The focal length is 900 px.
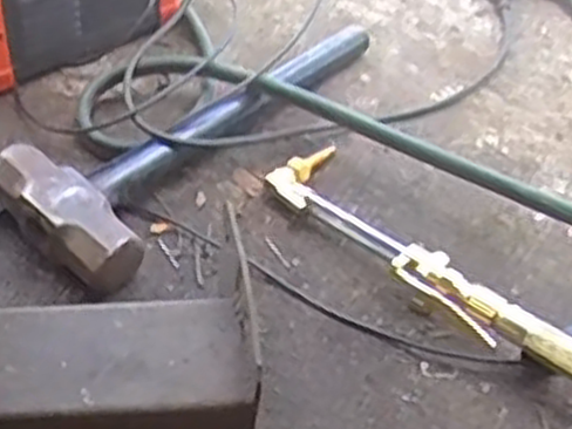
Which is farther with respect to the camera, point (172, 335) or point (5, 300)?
point (5, 300)

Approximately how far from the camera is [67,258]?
0.752 metres

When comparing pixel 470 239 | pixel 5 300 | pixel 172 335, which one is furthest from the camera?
pixel 470 239

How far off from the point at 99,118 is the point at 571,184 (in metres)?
0.462

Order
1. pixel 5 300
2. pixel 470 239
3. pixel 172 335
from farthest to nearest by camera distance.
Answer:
pixel 470 239, pixel 5 300, pixel 172 335

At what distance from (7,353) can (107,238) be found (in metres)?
0.149

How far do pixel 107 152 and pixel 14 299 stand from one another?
0.188 meters

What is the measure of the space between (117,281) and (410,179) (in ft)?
0.980

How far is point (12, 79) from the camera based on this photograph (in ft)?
2.966

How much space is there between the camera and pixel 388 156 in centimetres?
88.9

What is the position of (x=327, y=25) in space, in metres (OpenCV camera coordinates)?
(0.042, -0.206, 1.031)

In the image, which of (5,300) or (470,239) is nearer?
(5,300)

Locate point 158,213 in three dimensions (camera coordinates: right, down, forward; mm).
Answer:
(-120, -1, 839)

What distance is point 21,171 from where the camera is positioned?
77.4 centimetres

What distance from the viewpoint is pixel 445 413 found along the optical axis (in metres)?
0.728

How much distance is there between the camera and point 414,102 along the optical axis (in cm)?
95.8

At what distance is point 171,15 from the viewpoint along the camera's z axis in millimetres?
982

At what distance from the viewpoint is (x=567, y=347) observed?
0.707 meters

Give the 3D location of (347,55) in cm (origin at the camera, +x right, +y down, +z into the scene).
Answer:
(5.9, -15.9, 95.4)

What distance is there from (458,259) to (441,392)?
5.89 inches

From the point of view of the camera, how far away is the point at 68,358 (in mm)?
628

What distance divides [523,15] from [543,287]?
0.366 meters

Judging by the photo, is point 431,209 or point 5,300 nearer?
point 5,300
